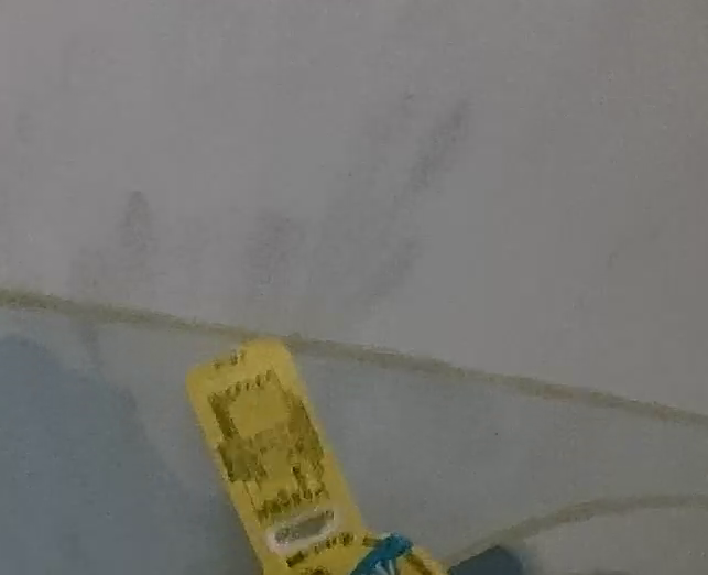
depth of point (497, 89)
Round it. 21cm
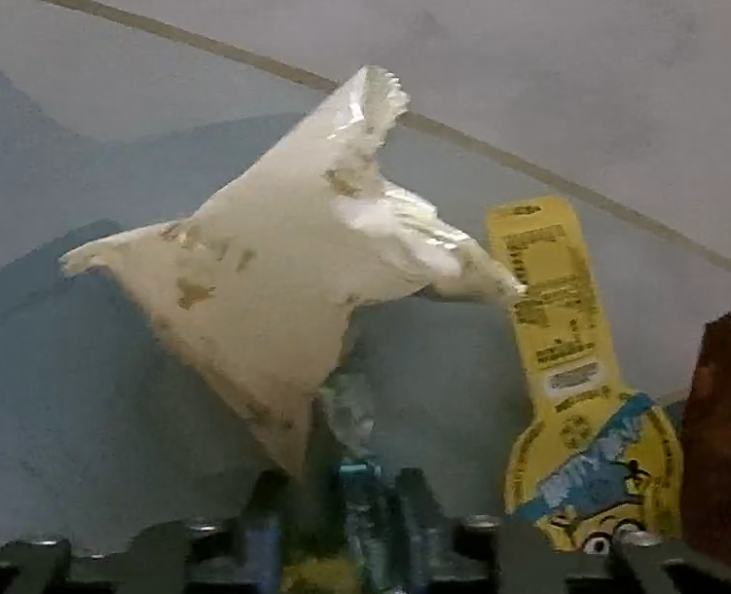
depth of point (226, 72)
Round it. 17cm
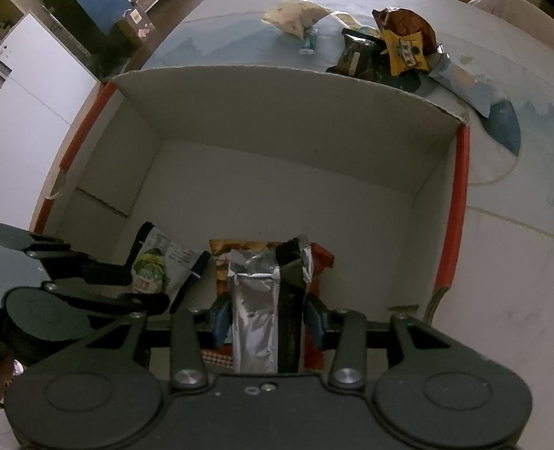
depth of point (166, 109)
Round it. 22cm
